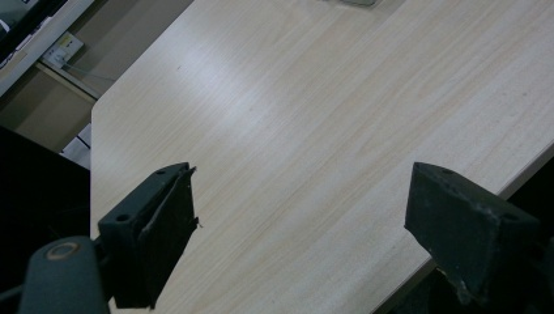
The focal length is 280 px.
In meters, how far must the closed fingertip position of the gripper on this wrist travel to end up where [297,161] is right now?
0.083

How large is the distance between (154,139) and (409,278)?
11.40 inches

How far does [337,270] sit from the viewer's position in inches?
5.61

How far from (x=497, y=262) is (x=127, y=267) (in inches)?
3.30

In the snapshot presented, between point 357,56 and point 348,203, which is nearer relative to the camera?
point 348,203

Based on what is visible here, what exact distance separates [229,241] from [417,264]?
0.113m

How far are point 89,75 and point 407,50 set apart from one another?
1.168m

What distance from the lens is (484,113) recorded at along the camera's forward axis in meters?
0.146

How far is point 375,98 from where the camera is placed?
189 mm

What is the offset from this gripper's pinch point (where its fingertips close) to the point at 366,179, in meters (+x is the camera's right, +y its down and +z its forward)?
(0.041, 0.007, 0.048)

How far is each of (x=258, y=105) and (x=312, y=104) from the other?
58mm

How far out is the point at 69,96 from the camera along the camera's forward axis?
3.365 ft

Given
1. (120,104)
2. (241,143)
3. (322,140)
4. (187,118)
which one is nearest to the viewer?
(322,140)

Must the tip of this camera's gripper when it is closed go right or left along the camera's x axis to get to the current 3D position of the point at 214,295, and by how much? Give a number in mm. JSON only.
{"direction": "left", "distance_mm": 48}

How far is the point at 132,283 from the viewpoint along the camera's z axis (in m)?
0.065

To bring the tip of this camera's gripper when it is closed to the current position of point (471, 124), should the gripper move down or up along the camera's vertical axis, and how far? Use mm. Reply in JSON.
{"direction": "up", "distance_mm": 23}

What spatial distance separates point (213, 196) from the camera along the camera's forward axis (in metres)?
0.219

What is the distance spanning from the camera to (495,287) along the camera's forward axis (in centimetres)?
6.5

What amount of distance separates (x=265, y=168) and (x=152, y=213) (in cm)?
13.8

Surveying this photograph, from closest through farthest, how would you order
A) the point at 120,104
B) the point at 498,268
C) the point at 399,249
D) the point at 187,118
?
the point at 498,268 < the point at 399,249 < the point at 187,118 < the point at 120,104

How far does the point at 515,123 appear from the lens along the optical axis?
0.136m

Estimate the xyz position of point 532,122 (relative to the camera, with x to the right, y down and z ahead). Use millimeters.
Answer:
(121, -16, 132)

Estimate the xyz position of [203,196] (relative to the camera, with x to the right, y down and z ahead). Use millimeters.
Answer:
(-58, 32, 225)

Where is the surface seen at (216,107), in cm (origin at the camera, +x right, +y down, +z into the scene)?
(-6.1, -5.0, 29.0)

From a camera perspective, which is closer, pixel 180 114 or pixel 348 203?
pixel 348 203

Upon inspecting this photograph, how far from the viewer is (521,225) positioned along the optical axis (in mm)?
60

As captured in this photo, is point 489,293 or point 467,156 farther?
point 467,156
